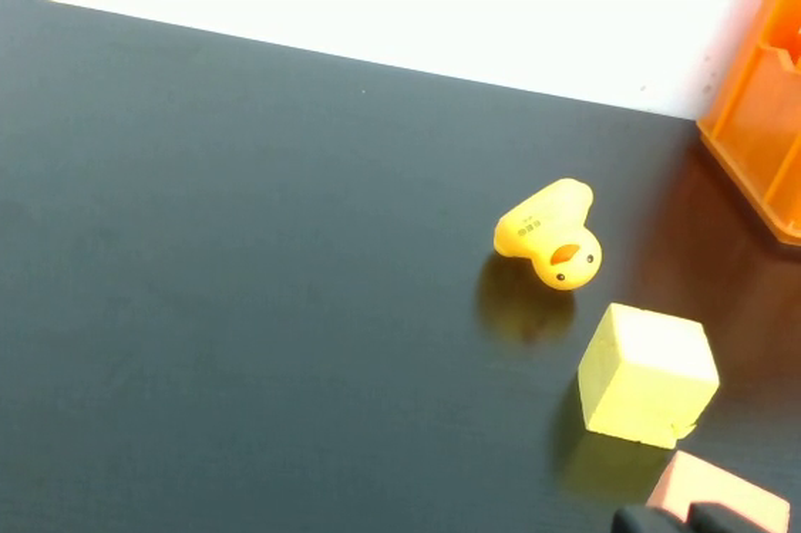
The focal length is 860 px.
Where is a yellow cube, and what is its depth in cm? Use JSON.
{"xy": [648, 375], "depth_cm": 30.8}
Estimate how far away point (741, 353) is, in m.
0.391
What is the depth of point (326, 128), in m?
0.485
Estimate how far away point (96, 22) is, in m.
0.536
